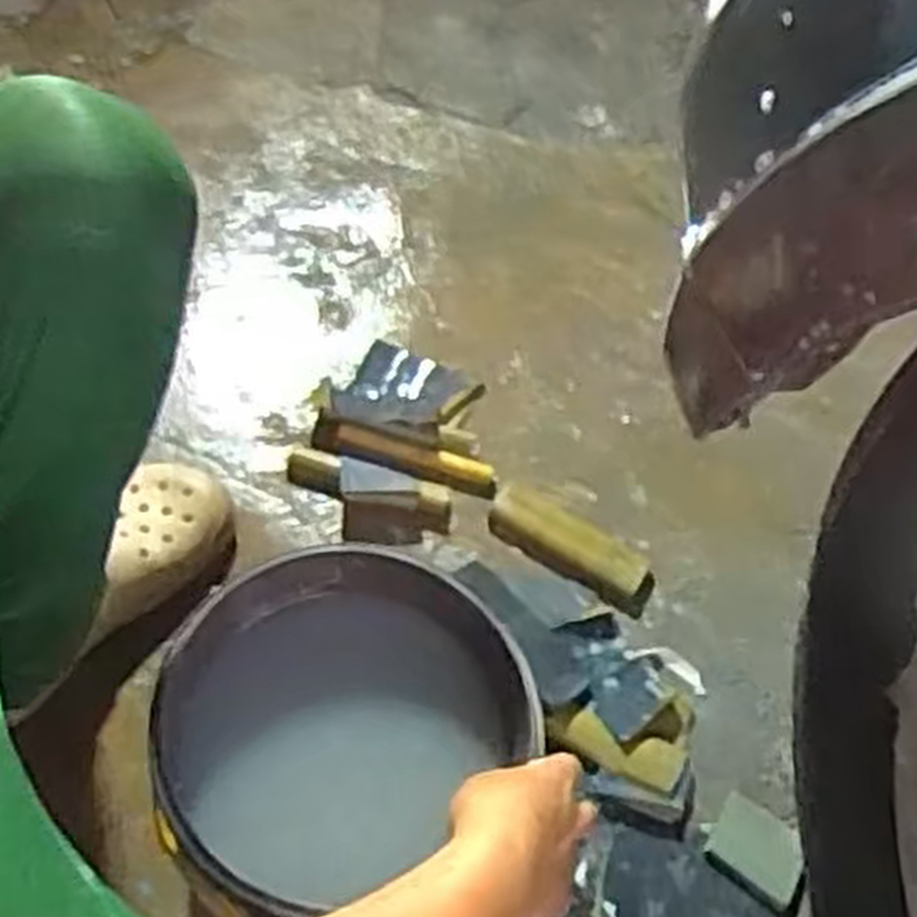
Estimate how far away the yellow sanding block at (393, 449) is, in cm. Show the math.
Edges: (314, 426), (497, 482)
True size ~ 17.0 cm
Size in pixels = sqrt((497 - 314)**2 + (482 - 426)**2) = 191 px
Focal length ~ 1210 px
Depth = focal length * true size / size in pixels = 1210 * 17.0 / 191 = 107.7 cm
